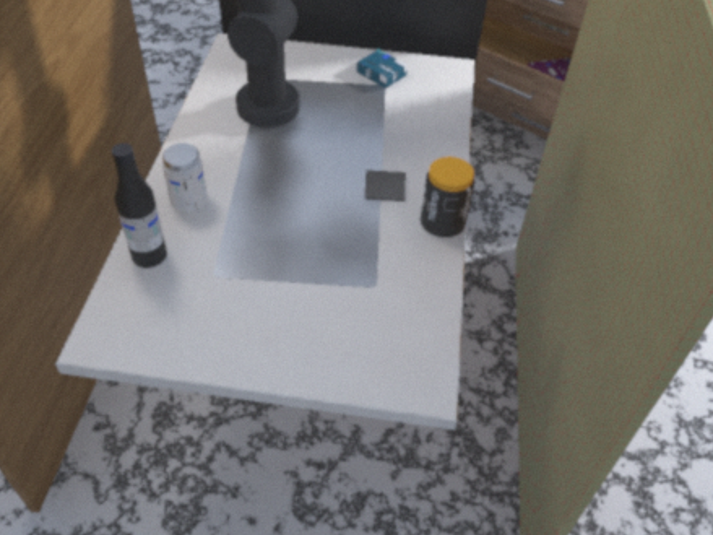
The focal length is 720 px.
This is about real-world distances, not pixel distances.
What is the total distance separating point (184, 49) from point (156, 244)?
175.2 centimetres

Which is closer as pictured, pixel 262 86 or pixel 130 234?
pixel 130 234

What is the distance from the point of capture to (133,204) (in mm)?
1103

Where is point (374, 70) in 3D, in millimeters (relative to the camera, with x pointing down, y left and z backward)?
(-426, -38, -1562)

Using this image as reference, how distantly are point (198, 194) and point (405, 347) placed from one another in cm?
46.0

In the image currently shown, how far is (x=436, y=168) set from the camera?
121.3cm

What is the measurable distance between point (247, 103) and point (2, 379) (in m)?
0.701

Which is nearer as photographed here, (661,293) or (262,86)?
(661,293)

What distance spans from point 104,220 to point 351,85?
65.4 cm

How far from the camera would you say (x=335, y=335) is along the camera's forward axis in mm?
1135

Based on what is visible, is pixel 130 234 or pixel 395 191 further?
pixel 395 191

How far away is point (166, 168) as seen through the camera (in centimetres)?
123.3

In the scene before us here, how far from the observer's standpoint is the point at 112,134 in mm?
1665

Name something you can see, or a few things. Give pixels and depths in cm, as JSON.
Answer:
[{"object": "jar", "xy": [184, 178], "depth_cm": 123.2}, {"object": "box", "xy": [382, 69], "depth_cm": 156.7}, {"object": "bottle", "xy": [137, 212], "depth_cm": 111.3}]

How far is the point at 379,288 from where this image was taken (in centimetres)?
120.1

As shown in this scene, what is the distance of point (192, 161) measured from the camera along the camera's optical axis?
4.012 ft

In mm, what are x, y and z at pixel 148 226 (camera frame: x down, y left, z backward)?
(-65, 330, -1145)

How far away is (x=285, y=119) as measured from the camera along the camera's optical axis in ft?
4.790
